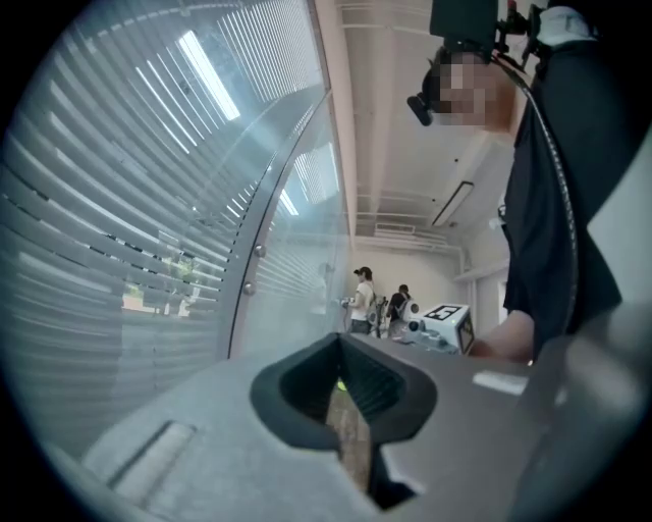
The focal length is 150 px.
<question>If I'm looking through this camera, how far away is the spot at pixel (241, 306) (cm)?</question>
<answer>33.3</answer>
<question>If I'm looking through this camera, how far away is the spot at pixel (469, 262) (cm)?</question>
<answer>282.3</answer>
<question>If I'm looking through this camera, how far away is the spot at pixel (467, 214) (cm)?</question>
<answer>247.9</answer>
